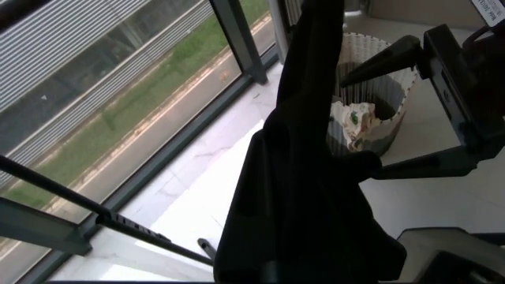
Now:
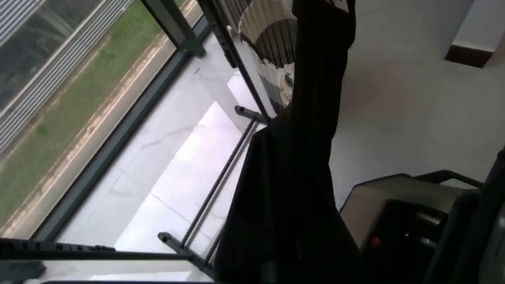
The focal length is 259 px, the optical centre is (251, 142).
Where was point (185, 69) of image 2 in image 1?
[246, 92]
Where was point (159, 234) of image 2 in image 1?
[199, 240]
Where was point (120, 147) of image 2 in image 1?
[175, 152]
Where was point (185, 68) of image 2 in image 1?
[245, 92]
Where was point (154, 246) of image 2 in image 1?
[191, 248]
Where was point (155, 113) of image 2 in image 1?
[210, 127]
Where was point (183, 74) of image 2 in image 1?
[241, 97]
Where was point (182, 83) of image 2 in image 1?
[239, 104]
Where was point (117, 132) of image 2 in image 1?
[175, 138]
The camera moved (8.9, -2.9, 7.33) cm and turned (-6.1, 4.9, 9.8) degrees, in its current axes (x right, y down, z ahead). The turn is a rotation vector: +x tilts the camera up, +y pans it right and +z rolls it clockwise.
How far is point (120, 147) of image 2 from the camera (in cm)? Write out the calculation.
Match in image 1: (175, 152)
Lens distortion: small
Without the rotation = (175, 152) rotated by (6.1, -4.9, -9.8) degrees = (151, 140)
Parallax in x = 151 − 120 = 31 px
Pixels from centre = 151 − 251 = -100 px
Depth = (focal length × move right − pixels from centre × move ahead) ÷ parallax = (259 × 8.9 − (-100) × 7.33) ÷ 31 = (2305.1 − (-733)) ÷ 31 = 3038.1 ÷ 31 = 98.0 cm
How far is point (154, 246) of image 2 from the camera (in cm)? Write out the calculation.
Match in image 1: (191, 248)
Lens distortion: small
Without the rotation = (191, 248) rotated by (6.1, -4.9, -9.8) degrees = (187, 229)
Parallax in x = 187 − 154 = 33 px
Pixels from centre = 187 − 251 = -64 px
Depth = (focal length × move right − pixels from centre × move ahead) ÷ parallax = (259 × 8.9 − (-64) × 7.33) ÷ 33 = (2305.1 − (-469.12)) ÷ 33 = 2774.22 ÷ 33 = 84.1 cm
